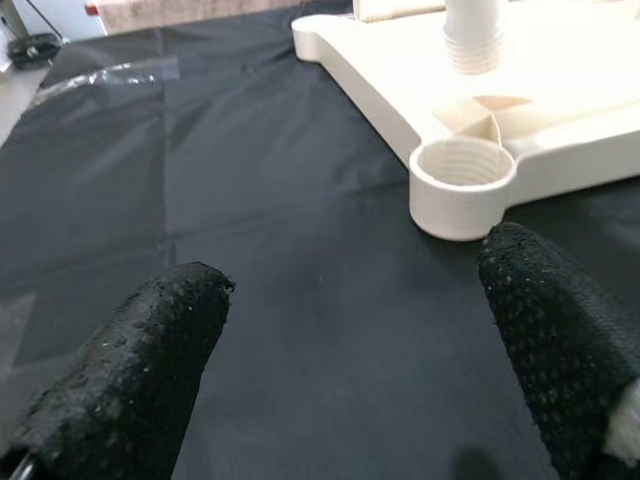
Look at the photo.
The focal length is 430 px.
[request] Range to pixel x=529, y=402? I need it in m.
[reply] The camera is 0.078 m from pixel x=529, y=402.
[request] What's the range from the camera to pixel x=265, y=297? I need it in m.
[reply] Pixel x=265, y=297 sits about 0.221 m away.
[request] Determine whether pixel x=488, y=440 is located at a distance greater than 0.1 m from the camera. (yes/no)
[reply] Yes.
